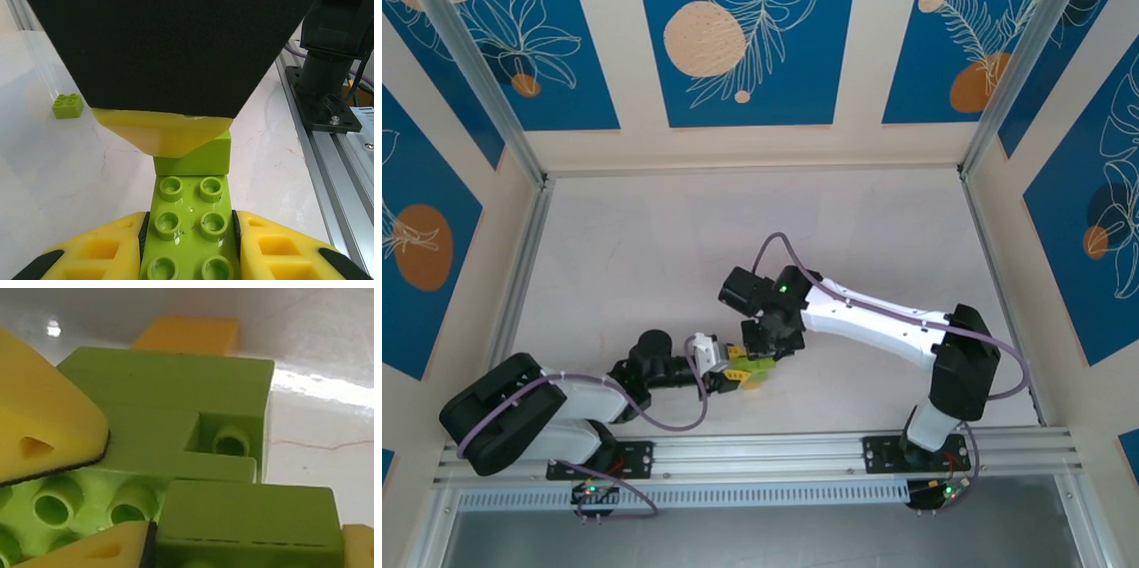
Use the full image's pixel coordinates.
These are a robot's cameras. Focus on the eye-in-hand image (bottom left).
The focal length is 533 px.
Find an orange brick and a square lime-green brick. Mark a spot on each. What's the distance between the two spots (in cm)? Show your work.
Orange brick: pixel (189, 334), depth: about 18.7 cm
Square lime-green brick: pixel (245, 530), depth: about 8.5 cm
Difference in the image plane: about 4.1 cm
Depth difference = 18.7 - 8.5 = 10.2 cm
Distance = sqrt(difference in the image plane^2 + depth difference^2) = sqrt(4.1^2 + 10.2^2) = 11.0 cm
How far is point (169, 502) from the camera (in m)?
0.09
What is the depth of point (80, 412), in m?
0.11
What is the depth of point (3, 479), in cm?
10.0
